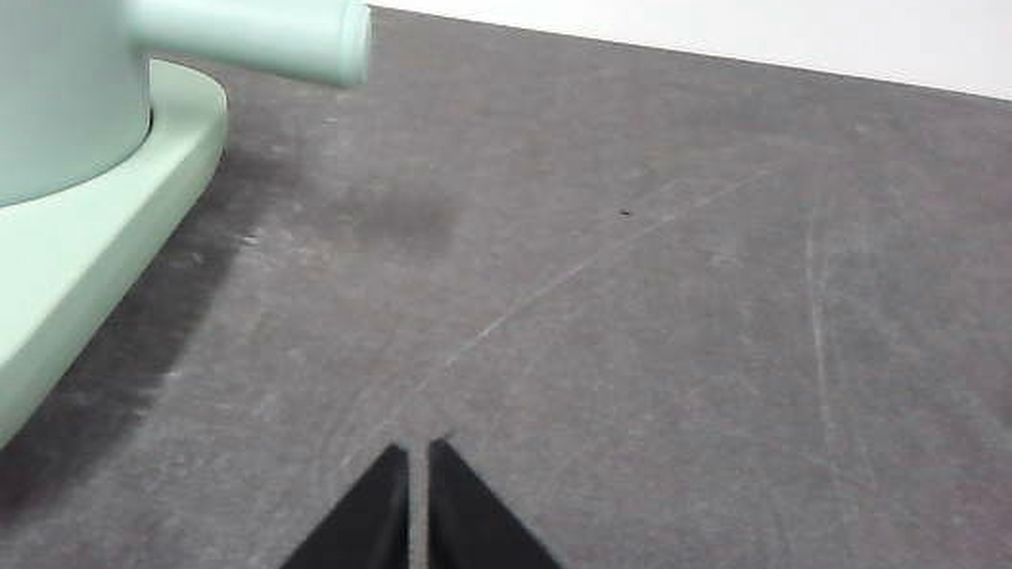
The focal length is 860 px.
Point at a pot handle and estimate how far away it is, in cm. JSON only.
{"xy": [290, 33], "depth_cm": 29.2}
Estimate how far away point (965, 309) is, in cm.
40.9
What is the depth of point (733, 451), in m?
0.310
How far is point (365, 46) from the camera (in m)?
0.298
